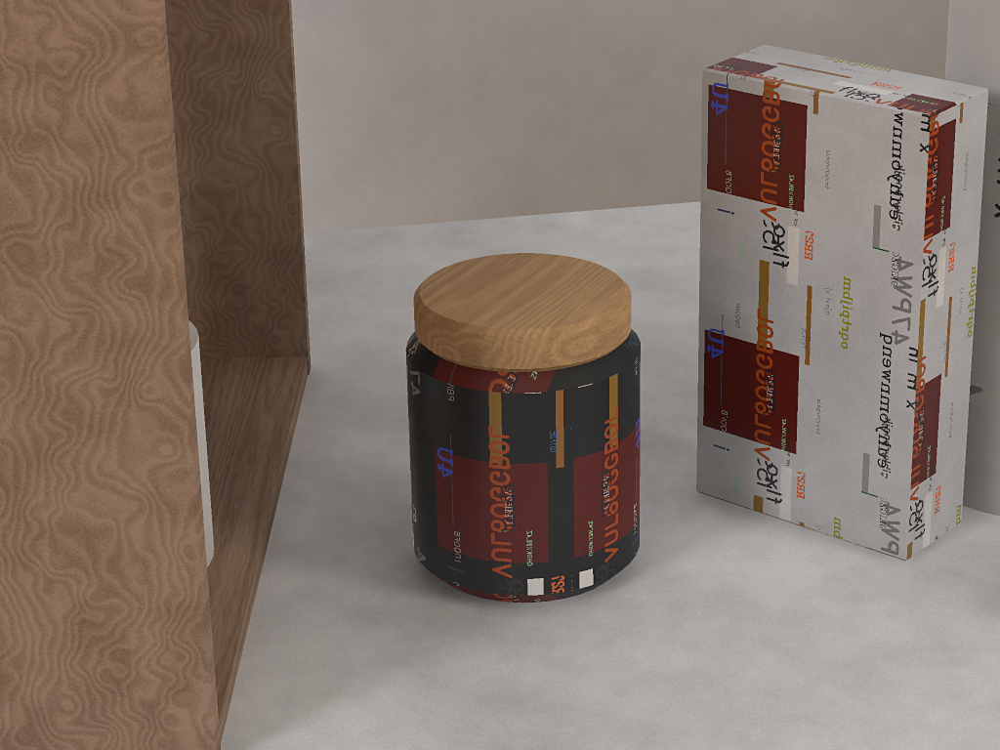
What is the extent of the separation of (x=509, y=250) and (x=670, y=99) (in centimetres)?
30.2

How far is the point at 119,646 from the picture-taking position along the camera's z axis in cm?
72.0

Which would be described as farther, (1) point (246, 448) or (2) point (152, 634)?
(1) point (246, 448)

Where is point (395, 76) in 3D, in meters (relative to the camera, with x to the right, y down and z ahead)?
(-0.057, -0.165, 1.363)

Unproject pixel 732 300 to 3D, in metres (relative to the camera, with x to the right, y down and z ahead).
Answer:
(0.081, -0.026, 0.856)

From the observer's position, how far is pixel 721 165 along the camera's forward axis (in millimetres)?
840

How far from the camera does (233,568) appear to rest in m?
0.832

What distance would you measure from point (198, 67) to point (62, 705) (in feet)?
1.017

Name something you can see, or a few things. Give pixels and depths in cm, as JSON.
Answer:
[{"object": "jar", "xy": [524, 426], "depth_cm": 79.0}]

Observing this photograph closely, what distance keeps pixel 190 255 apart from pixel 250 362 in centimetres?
5.0

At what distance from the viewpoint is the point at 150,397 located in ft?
2.256

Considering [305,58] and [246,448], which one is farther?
[305,58]

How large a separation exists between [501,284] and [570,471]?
0.068 meters

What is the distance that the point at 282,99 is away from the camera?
0.954 meters

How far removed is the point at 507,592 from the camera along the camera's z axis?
2.675ft

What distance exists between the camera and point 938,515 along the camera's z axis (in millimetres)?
854

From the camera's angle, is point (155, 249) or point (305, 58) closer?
point (155, 249)

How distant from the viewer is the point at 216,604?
2.654ft
